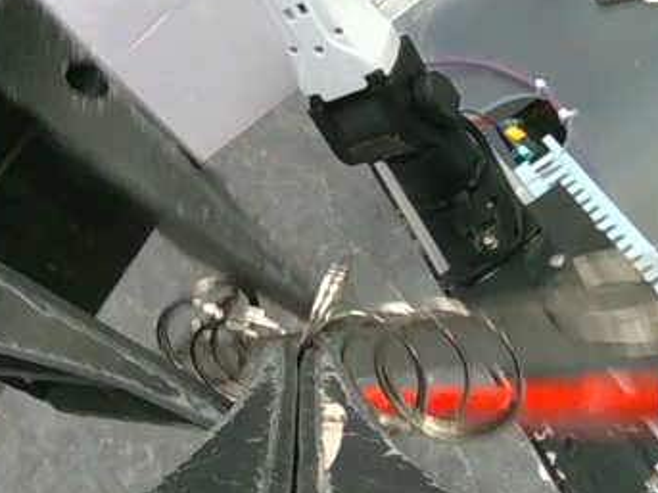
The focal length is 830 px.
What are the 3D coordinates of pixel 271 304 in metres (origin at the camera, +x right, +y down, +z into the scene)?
(-0.013, 0.013, 0.181)

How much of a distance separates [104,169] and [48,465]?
66.1 centimetres

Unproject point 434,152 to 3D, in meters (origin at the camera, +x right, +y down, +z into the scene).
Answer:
(0.075, -0.067, 0.598)

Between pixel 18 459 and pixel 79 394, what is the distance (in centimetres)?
65.0

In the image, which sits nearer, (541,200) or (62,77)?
(62,77)

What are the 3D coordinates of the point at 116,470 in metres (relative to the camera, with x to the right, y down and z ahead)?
(-0.181, 0.191, 0.697)

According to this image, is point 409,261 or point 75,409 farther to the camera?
point 409,261

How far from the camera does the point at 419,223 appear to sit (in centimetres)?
66.5

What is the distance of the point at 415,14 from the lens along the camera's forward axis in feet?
2.748

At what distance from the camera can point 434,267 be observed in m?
0.632

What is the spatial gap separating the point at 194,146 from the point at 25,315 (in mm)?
790

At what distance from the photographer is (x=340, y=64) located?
0.534 metres

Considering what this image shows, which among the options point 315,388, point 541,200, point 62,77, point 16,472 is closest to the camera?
point 315,388

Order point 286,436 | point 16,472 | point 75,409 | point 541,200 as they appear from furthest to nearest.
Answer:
point 16,472 > point 541,200 > point 75,409 > point 286,436

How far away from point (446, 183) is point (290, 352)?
488 millimetres

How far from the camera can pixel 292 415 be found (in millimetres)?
111

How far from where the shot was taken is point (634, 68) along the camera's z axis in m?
0.635

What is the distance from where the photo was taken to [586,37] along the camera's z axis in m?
0.685

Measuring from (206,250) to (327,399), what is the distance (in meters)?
0.066

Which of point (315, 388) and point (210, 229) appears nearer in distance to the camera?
point (315, 388)

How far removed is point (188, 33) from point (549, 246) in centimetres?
45.8

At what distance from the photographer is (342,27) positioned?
1.699 feet

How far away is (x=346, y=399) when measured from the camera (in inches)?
4.55
